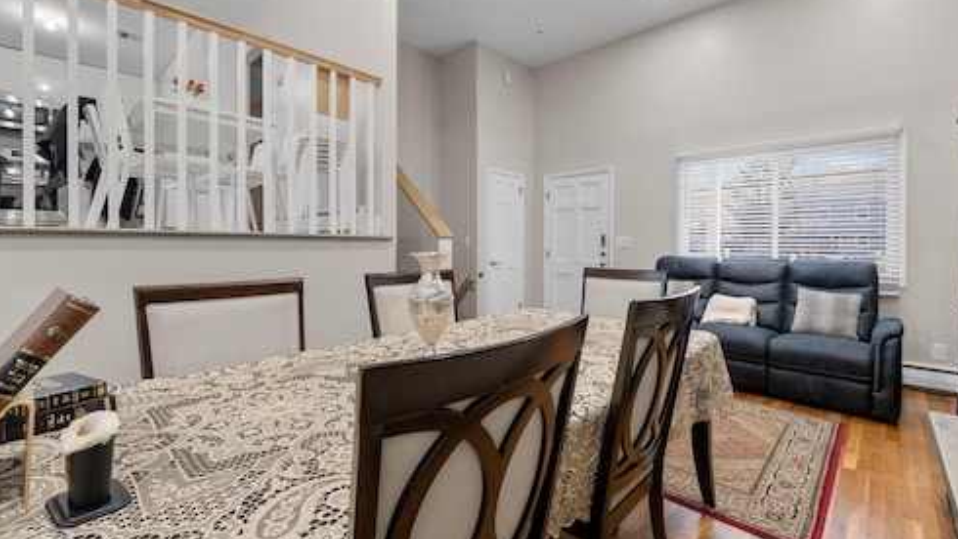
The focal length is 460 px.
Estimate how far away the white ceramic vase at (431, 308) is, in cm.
131.3
